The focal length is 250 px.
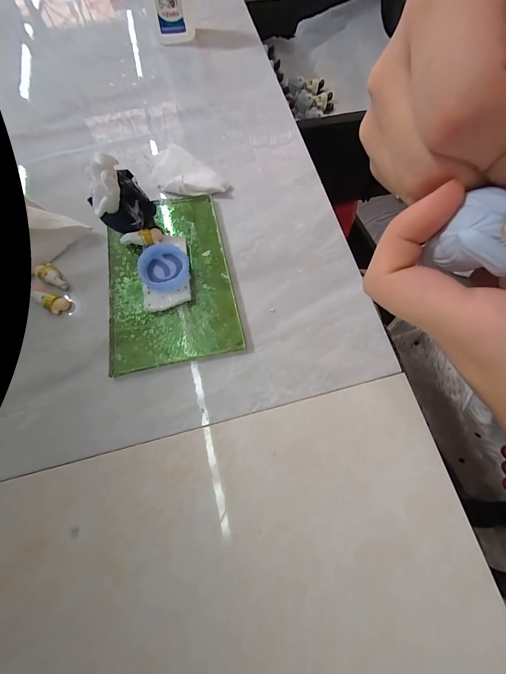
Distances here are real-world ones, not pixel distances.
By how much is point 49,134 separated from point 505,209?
26.2cm

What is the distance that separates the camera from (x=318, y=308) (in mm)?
139

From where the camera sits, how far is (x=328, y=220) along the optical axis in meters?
0.156

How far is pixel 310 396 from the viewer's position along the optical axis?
0.125 m

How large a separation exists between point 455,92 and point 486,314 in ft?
0.205

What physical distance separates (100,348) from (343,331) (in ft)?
0.428

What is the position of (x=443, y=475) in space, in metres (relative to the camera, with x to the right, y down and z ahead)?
(0.089, 0.065, 0.115)

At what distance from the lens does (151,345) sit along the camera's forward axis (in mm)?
127

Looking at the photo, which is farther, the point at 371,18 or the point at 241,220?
the point at 371,18

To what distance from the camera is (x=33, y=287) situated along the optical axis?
138 mm

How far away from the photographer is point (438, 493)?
0.371ft

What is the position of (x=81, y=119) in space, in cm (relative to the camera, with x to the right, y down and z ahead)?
(-12.4, -15.8, 17.8)

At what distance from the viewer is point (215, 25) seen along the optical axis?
21.1 centimetres

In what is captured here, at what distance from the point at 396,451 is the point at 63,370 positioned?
0.563 feet

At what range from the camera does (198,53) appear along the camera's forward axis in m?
0.201

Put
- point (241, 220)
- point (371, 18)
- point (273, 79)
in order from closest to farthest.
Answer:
point (241, 220) < point (273, 79) < point (371, 18)

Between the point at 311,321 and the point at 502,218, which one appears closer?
the point at 502,218

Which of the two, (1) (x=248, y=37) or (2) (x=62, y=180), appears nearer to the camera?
(2) (x=62, y=180)

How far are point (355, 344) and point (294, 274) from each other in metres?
0.053

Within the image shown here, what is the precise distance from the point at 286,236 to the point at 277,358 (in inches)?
3.05

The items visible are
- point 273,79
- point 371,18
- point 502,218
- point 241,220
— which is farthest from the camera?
point 371,18

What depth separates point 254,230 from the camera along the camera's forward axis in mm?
153

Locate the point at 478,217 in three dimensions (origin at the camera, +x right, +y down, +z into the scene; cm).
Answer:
(7.3, -3.9, 7.9)
